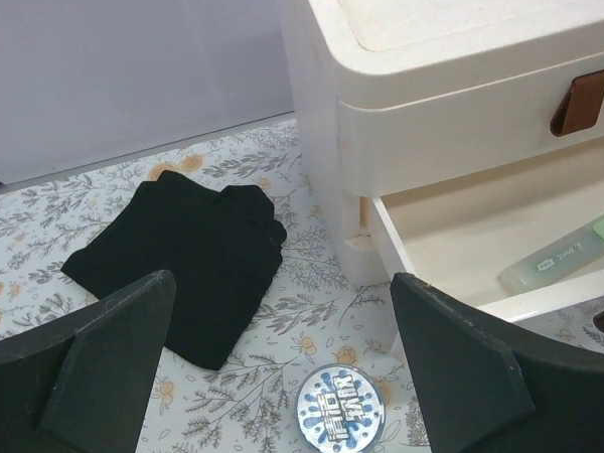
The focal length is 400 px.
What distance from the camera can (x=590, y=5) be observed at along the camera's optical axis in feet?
0.633

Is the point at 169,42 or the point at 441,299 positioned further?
the point at 169,42

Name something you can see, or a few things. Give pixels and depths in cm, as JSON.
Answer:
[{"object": "black cloth", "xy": [188, 255], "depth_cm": 41.3}]

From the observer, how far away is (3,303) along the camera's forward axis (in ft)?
1.409

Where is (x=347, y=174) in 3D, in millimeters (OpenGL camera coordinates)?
(29, 33, -257)

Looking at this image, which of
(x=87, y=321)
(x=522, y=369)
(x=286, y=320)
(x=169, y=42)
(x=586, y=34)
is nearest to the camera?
(x=522, y=369)

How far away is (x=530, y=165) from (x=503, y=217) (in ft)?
0.198

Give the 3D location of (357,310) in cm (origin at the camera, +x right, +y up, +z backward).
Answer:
(5.4, -8.1, -38.3)

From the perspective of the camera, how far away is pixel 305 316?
38.5cm

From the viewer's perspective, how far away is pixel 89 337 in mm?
85

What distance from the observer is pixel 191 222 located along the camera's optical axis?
1.407 ft

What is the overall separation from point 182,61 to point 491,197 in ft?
1.223

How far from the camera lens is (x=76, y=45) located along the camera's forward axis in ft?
1.389

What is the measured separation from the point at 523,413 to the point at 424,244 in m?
0.254

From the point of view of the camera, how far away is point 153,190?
1.541ft

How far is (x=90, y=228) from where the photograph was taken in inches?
18.60

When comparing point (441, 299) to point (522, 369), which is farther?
point (441, 299)
